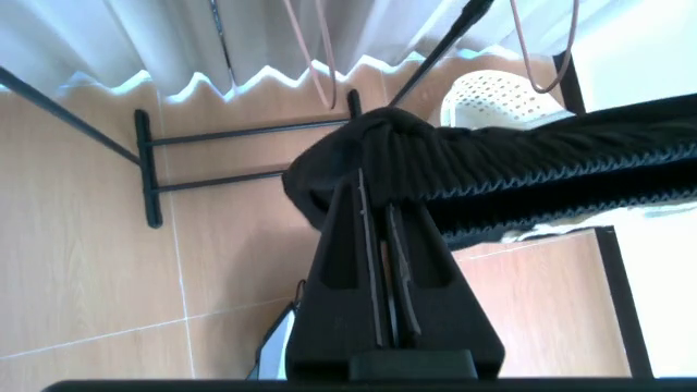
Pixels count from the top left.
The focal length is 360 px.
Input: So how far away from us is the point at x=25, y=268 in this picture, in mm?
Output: Approximately 1143 mm.
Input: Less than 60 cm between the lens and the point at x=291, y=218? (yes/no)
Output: no
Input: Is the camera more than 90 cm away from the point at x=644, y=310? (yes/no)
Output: yes
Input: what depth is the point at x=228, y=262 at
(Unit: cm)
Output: About 126.0 cm.
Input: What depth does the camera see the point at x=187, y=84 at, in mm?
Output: 1313 mm from the camera.
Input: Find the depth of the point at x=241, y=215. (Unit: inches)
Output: Close to 51.0 in.
